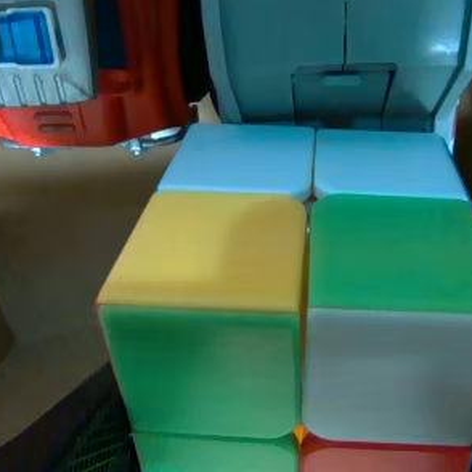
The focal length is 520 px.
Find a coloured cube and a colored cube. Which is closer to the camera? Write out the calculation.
Coloured cube: at (235, 158), depth ≈ 8.3 cm
Colored cube: at (410, 302), depth ≈ 5.9 cm
Comparison: 5.9 < 8.3
Closer: colored cube
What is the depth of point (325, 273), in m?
0.06
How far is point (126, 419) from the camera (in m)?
0.08
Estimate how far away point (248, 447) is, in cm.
7.3
